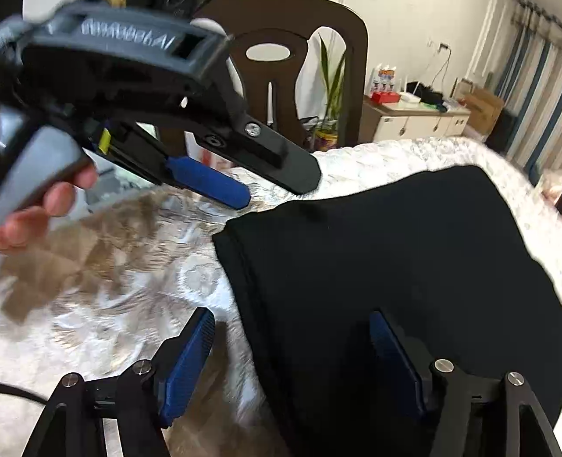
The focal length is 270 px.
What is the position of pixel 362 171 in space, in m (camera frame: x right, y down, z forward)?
(0.067, -0.047, 0.212)

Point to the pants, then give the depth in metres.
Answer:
[397, 299], 0.123 metres

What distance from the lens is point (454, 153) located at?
0.287 metres

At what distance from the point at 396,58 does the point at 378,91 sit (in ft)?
1.814

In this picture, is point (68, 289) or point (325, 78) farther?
point (325, 78)

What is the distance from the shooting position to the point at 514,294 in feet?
0.440

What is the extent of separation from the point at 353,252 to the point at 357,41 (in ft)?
1.420

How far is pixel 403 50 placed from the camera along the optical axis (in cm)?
160.5

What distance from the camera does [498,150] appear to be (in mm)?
2745

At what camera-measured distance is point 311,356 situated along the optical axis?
101 mm

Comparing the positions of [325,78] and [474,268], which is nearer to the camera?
[474,268]

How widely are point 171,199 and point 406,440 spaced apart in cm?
18.1

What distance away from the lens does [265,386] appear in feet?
0.308

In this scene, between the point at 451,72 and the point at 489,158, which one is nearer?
the point at 489,158

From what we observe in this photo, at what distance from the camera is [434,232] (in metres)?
0.156

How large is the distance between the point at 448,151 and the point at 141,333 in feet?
1.181

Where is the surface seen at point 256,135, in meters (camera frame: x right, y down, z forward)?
(-0.009, -0.033, 0.092)

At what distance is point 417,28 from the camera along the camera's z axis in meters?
1.509
